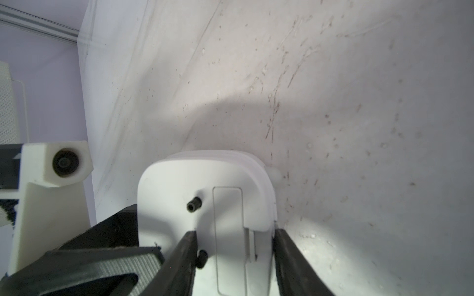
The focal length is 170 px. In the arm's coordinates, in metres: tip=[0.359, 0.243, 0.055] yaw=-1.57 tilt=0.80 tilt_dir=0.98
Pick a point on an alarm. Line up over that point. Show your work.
Alarm: pixel (173, 194)
Where the gripper would land: (235, 239)
Offset right in the image ~ -0.034 m
Offset up in the image ~ 0.021 m
Image right, in the arm's axes = (cos(yaw), sin(yaw)) = (cos(-1.57), sin(-1.57)) = (0.001, -1.000)
Image up, in the arm's axes = (-sin(yaw), cos(yaw)) = (1.000, 0.001)
Move = offset right * image right + offset up * image up = -0.034 * (0.001, -1.000) + 0.021 * (1.000, 0.001) = (0.021, 0.034) m
Goal = tip + move = (0.359, 0.243) + (0.021, 0.034) = (0.380, 0.277) m
Distance to move = sqrt(0.021**2 + 0.034**2) = 0.040 m
Lined up already (within 0.02 m)? 0.040 >= 0.02, so no
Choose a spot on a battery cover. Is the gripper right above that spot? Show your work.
Battery cover: pixel (228, 218)
Where the gripper would land: (235, 239)
Offset right in the image ~ 0.000 m
Offset up in the image ~ 0.013 m
Image right, in the arm's axes = (cos(yaw), sin(yaw)) = (cos(-1.57), sin(-1.57)) = (0.001, -1.000)
Image up, in the arm's axes = (-sin(yaw), cos(yaw)) = (1.000, 0.001)
Move = offset right * image right + offset up * image up = 0.000 * (0.001, -1.000) + 0.013 * (1.000, 0.001) = (0.013, 0.000) m
Goal = tip + move = (0.359, 0.243) + (0.013, 0.000) = (0.372, 0.243) m
Distance to move = sqrt(0.013**2 + 0.000**2) = 0.013 m
Lined up (within 0.02 m)? 0.013 < 0.02, so yes
